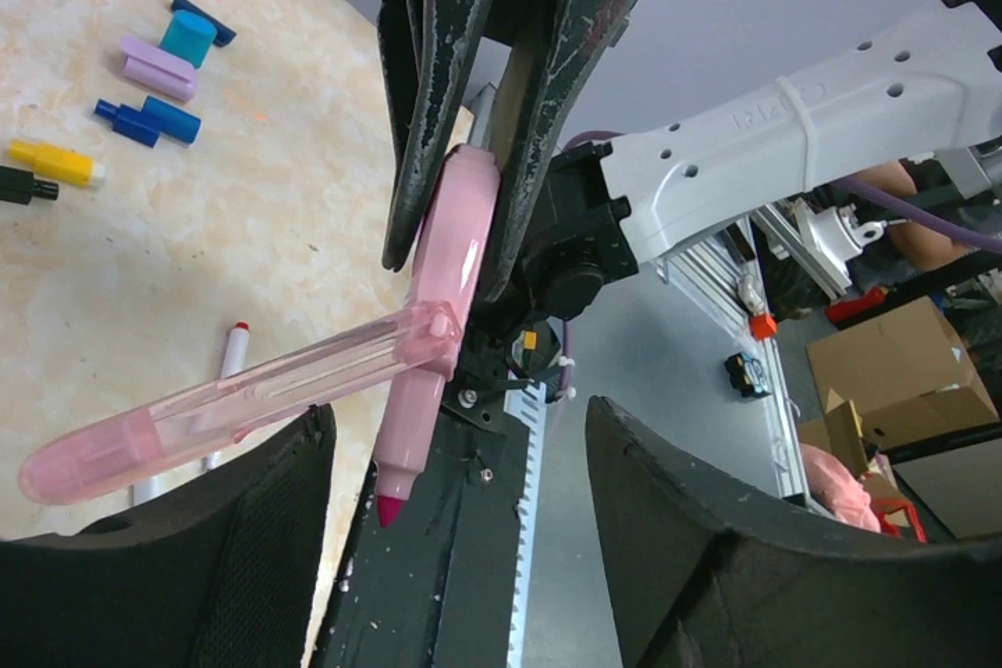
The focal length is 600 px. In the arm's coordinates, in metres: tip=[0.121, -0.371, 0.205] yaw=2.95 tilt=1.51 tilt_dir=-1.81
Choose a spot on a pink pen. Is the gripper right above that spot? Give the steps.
Pink pen: at (187, 425)
Spot straight below the gripper: (203, 569)
Gap right in the picture ≈ -0.061 m
Gap up in the picture ≈ -0.022 m, after correcting for the viewing angle (in raw pixels, the point is above the landing spot)
Picture right, in the arm's axes = (cos(yaw), sin(yaw)) = (cos(2.95), sin(2.95)) = (-0.982, 0.190)
Picture up, in the arm's axes = (-sin(yaw), cos(yaw)) = (-0.190, -0.982)
Move = gap right × picture right + gap up × picture up = -0.061 × (-0.982, 0.190) + (-0.022) × (-0.190, -0.982) = (0.064, 0.010) m
Target = tip + move = (0.121, -0.371) + (0.064, 0.010) = (0.185, -0.361) m
Length of the move = √(0.064² + 0.010²) = 0.065 m
Lined up (within 0.02 m)? 0.065 ≥ 0.02, so no
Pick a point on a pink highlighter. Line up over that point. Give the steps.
Pink highlighter: at (149, 439)
Spot straight below the gripper: (203, 569)
Gap right in the picture ≈ -0.065 m
Gap up in the picture ≈ -0.025 m, after correcting for the viewing angle (in raw pixels, the point is above the landing spot)
Picture right, in the arm's axes = (cos(yaw), sin(yaw)) = (cos(2.95), sin(2.95)) = (-0.982, 0.190)
Picture up, in the arm's axes = (-sin(yaw), cos(yaw)) = (-0.190, -0.982)
Move = gap right × picture right + gap up × picture up = -0.065 × (-0.982, 0.190) + (-0.025) × (-0.190, -0.982) = (0.069, 0.012) m
Target = tip + move = (0.121, -0.371) + (0.069, 0.012) = (0.190, -0.359) m
Length of the move = √(0.069² + 0.012²) = 0.070 m
Already lined up (within 0.02 m)? 0.070 ≥ 0.02, so no
